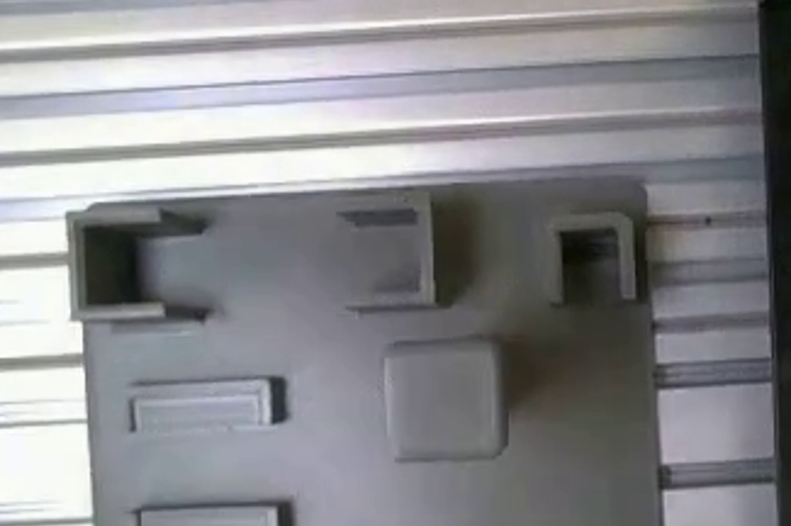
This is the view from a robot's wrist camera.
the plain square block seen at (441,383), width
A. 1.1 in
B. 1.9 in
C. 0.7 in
A
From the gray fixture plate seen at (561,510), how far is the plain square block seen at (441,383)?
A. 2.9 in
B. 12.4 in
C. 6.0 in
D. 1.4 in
C
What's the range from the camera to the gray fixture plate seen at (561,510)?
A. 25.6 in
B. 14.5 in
B
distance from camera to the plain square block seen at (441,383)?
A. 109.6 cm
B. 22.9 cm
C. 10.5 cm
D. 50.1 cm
B
